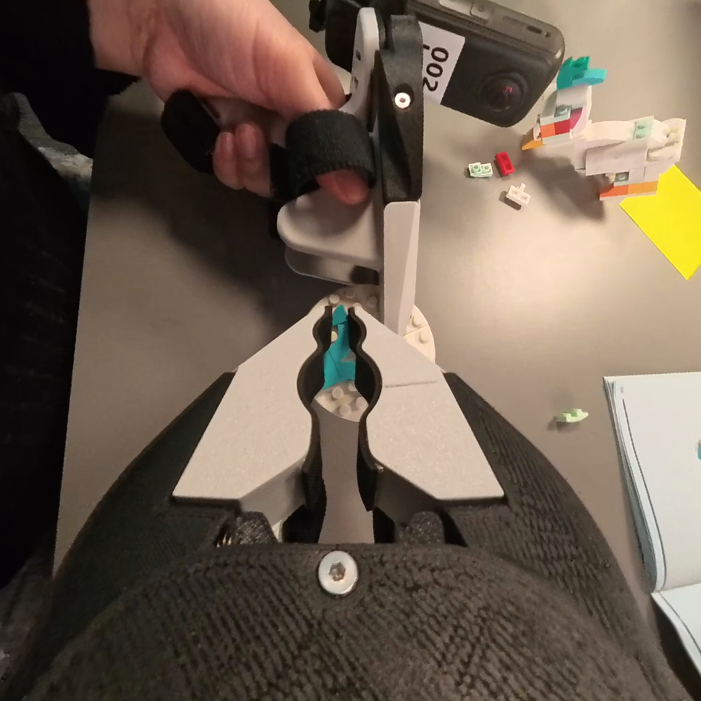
**Which is closer: the yellow paper seen at (677,225), the partly built white bird model seen at (617,142)?**
The partly built white bird model.

**Could you figure out which of the instruction booklet seen at (677,481) and the surface at (332,682) is farther away?**
The instruction booklet seen at (677,481).

**depth of the surface at (441,446)
Roughly is fine.**
About 75mm.

**Checking: how far is the partly built white bird model seen at (617,142) from the yellow paper seen at (677,225)? Roughly is fine.**
About 104mm.

**Which of these two is further from the camera: the surface at (101,316), the surface at (439,274)?**
The surface at (439,274).

**Which object has the greater depth, the surface at (208,189) or the surface at (640,26)?**
The surface at (640,26).

